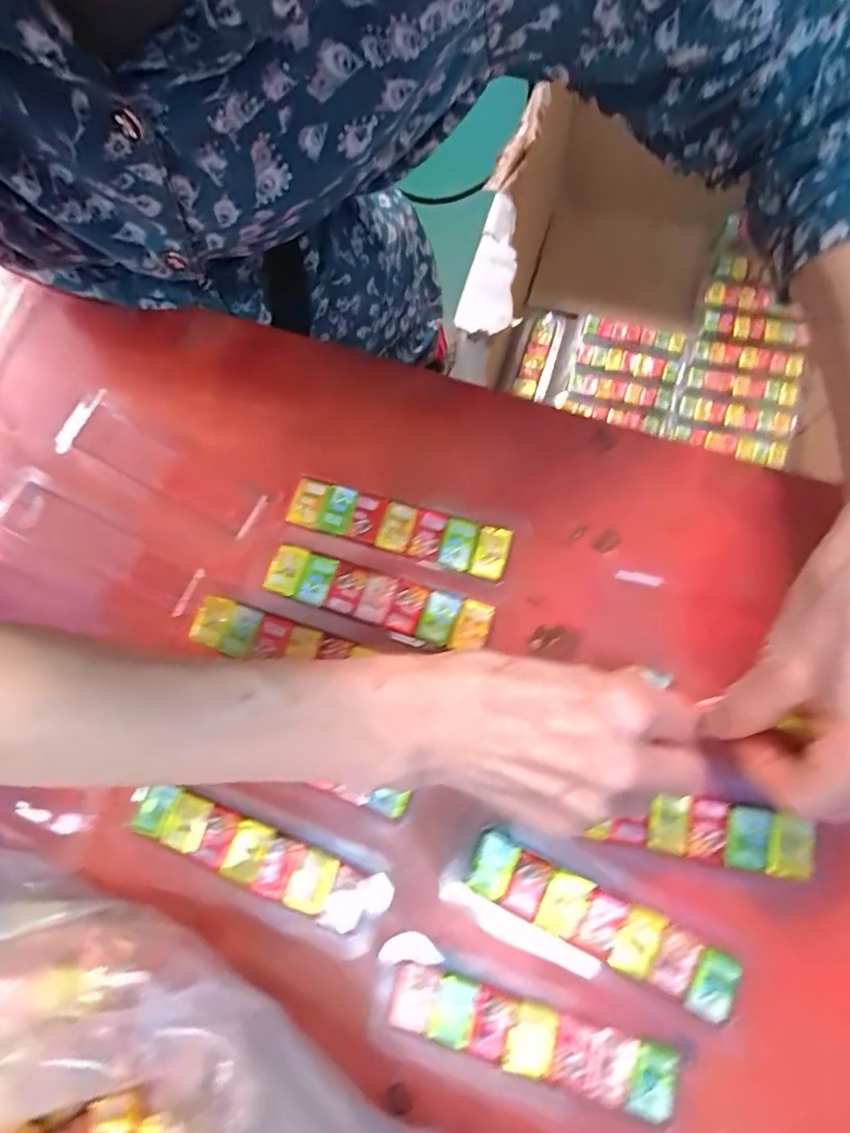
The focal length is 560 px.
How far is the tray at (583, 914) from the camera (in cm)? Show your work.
Endpoints: (460, 864), (732, 1010)
Physical span ≈ 13.9 cm
Apparent span = √((732 − 460)² + (1010 − 864)²) = 309 px
Distance from the camera = focal length × physical span / apparent span = 560 × 13.9 / 309 = 25.2 cm
